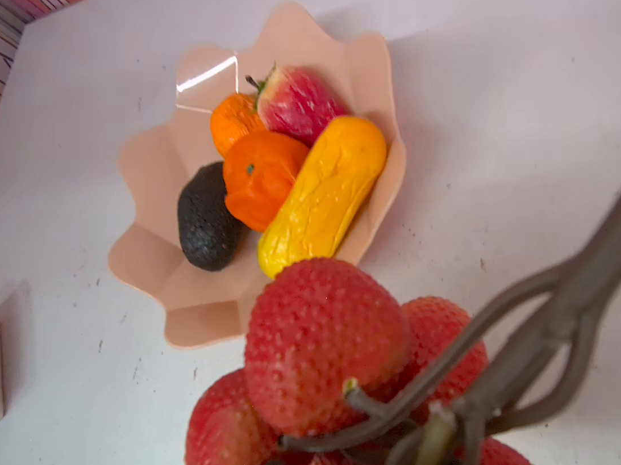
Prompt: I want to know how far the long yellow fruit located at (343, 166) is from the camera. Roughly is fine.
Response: 24 centimeters

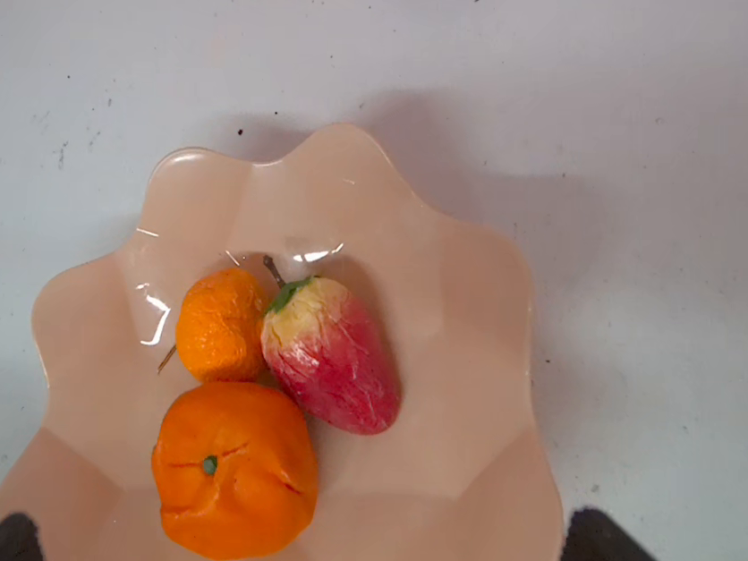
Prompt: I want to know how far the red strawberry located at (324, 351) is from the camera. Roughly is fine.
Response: 27 centimeters

